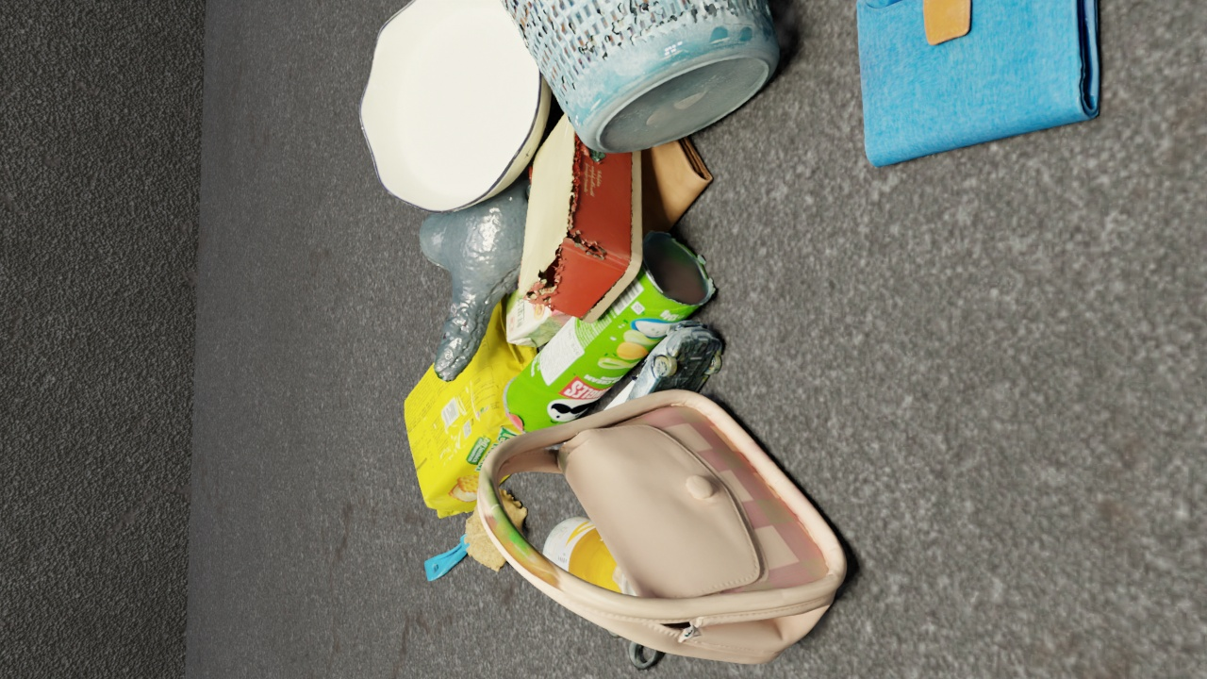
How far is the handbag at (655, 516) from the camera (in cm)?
55.7
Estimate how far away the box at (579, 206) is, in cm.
68.2
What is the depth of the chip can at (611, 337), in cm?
73.7
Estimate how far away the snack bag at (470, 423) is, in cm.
93.6
